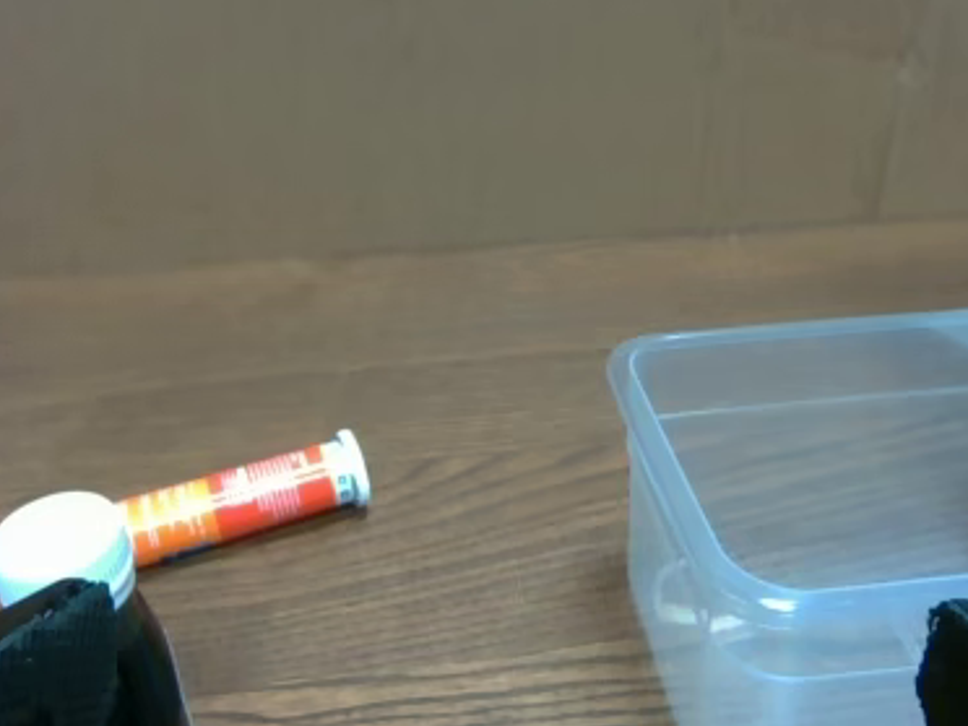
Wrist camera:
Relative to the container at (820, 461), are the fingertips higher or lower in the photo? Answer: Lower.
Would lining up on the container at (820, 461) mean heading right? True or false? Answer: True.
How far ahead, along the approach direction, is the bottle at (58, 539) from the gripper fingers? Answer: 3.3 inches.
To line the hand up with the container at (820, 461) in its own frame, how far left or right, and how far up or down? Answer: Right by 4.9 inches, down by 5.0 inches.
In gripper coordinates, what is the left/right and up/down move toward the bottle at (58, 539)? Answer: Left by 4.2 inches, down by 2.3 inches.
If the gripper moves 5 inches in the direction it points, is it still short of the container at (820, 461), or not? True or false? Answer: True.
